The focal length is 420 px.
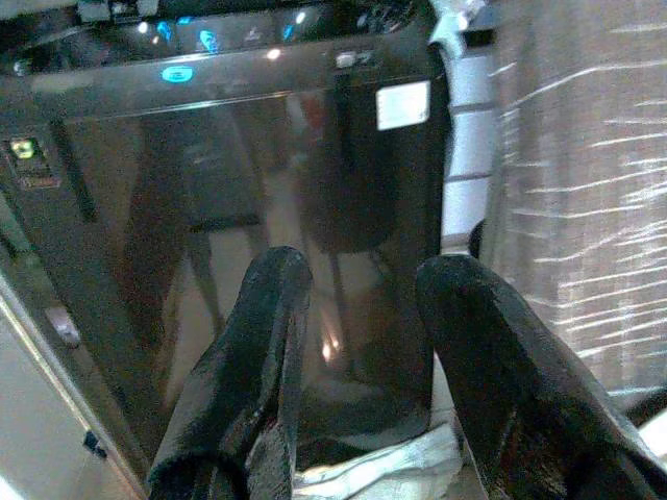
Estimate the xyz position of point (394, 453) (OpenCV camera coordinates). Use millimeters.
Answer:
(117, 400, 809)

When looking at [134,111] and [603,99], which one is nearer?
[603,99]

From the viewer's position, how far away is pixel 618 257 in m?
0.26

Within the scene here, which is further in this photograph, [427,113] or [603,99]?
[427,113]

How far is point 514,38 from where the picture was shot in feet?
0.87

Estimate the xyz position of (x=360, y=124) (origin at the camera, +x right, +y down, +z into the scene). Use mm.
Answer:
(31, -139, 488)

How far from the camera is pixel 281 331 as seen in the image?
0.07 m

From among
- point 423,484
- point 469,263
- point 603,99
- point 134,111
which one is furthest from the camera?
point 423,484

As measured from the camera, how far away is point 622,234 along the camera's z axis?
0.843 ft

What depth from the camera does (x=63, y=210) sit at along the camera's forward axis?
484 mm

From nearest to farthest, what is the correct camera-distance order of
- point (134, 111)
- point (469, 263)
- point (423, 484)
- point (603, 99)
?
point (469, 263), point (603, 99), point (134, 111), point (423, 484)

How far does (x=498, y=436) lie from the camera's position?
67 mm

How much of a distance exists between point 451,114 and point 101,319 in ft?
1.71

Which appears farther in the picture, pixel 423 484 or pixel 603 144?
pixel 423 484

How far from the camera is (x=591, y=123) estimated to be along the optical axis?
0.794 feet

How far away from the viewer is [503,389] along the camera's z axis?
0.218ft

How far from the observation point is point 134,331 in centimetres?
57.5

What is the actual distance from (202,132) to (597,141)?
0.37 metres

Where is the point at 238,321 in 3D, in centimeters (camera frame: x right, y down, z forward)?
(-1.6, 1.3, 7.1)

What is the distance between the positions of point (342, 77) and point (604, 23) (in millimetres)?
272

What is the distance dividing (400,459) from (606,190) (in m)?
0.72

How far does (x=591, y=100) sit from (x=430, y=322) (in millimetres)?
218
